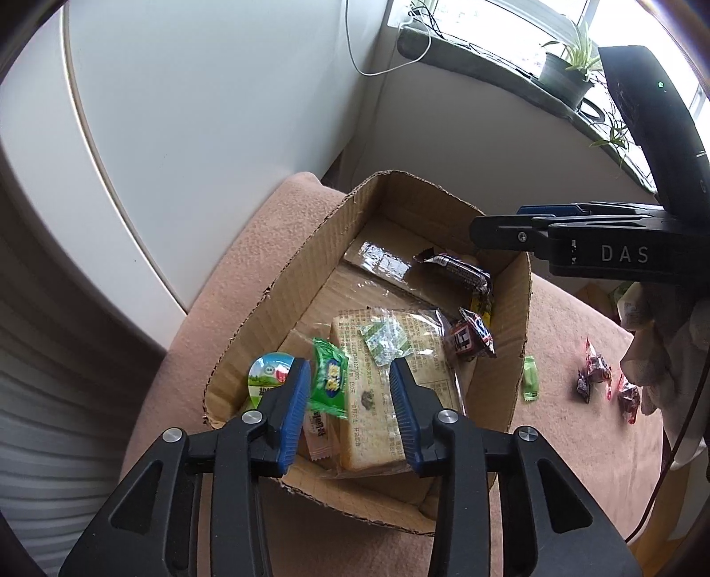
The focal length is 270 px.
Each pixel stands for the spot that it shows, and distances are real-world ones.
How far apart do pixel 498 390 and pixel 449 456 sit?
134mm

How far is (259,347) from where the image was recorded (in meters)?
0.166

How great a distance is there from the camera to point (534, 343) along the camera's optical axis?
245 mm

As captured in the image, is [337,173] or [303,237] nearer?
[303,237]

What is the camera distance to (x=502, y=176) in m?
0.579

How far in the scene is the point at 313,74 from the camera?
0.250 m

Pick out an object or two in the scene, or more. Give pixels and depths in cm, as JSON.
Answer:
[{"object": "cracker pack", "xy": [376, 391], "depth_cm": 16.0}, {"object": "jelly cup", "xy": [266, 377], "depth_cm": 16.1}]

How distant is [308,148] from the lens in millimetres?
365

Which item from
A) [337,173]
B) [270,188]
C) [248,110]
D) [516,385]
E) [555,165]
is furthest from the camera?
[337,173]

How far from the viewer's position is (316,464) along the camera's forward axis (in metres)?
0.157

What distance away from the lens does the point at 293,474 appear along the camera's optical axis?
123 mm

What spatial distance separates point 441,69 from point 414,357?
0.602 m

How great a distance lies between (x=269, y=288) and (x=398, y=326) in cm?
9.0

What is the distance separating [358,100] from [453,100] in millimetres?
218

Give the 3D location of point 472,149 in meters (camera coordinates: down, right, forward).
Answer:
(-0.358, 0.302, 0.553)

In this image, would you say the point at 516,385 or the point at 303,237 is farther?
the point at 303,237

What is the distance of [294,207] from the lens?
0.273 m

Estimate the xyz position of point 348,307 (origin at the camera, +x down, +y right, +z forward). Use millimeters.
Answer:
(10, -1, 226)
